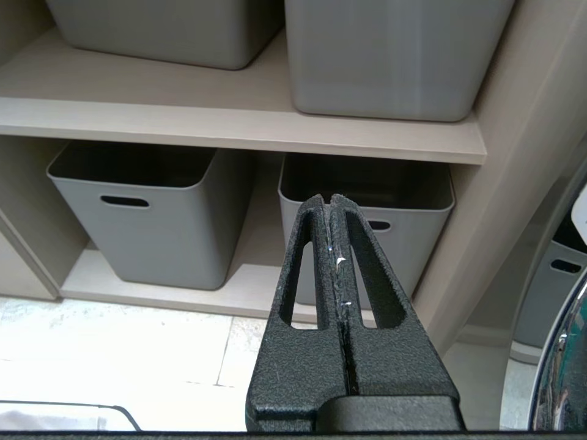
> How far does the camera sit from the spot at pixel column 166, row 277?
80.6 centimeters.
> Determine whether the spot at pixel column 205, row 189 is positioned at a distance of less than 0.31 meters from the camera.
No.
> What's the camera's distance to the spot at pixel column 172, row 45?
61.2 centimeters.
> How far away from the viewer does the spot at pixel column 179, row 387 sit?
73.3 centimeters.
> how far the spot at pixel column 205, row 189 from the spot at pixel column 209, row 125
12.9 centimeters.
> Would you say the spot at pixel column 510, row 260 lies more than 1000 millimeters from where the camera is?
No.
